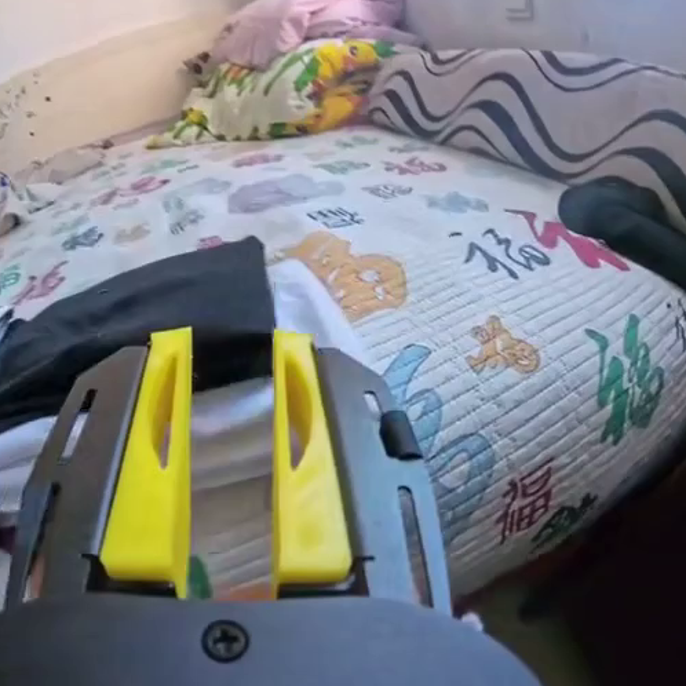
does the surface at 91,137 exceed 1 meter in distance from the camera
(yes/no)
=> yes
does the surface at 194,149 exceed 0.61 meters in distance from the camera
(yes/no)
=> yes
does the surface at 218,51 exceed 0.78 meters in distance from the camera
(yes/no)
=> yes
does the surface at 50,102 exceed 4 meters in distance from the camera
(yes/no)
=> no
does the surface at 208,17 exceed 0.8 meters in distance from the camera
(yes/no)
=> yes
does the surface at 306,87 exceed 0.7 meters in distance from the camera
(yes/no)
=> yes
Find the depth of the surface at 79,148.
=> roughly 2.05 meters
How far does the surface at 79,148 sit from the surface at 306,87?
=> roughly 1.97 meters
